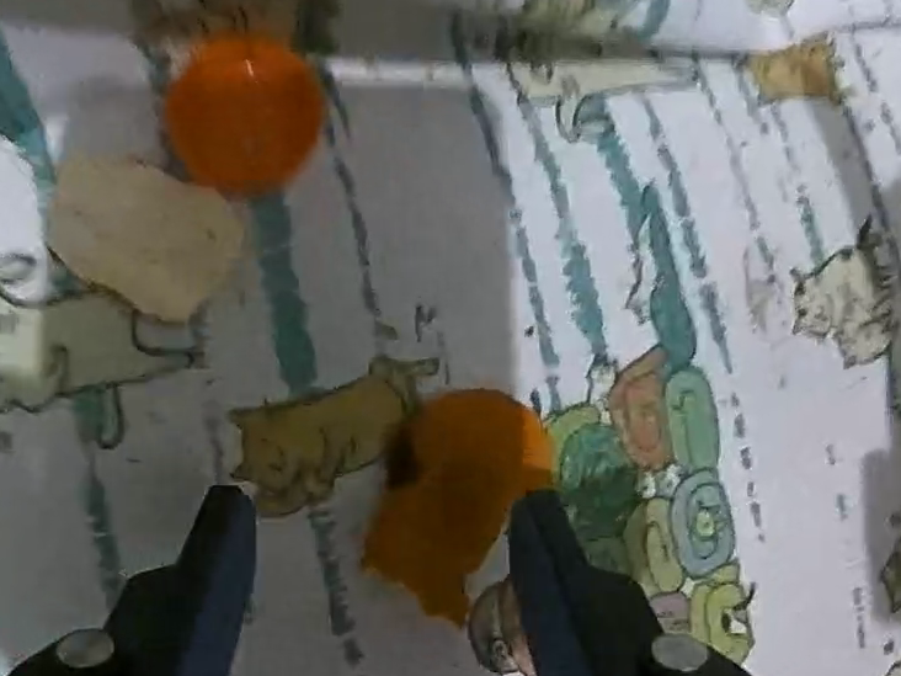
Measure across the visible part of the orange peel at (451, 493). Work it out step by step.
Physical size ≈ 4.2 cm
Edges: (394, 585), (513, 398)
Size in the image = √((513 - 394)² + (585 - 398)²) = 222 px
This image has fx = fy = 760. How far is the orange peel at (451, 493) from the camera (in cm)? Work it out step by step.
Distance from the camera = focal length × physical size / size in the image = 760 × 4.2 / 222 = 14.4 cm
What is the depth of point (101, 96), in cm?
14.3
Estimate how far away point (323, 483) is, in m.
0.139
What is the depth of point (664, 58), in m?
0.171
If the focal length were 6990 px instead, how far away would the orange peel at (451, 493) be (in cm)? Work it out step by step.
Distance from the camera = focal length × physical size / size in the image = 6990 × 4.2 / 222 = 132.2 cm
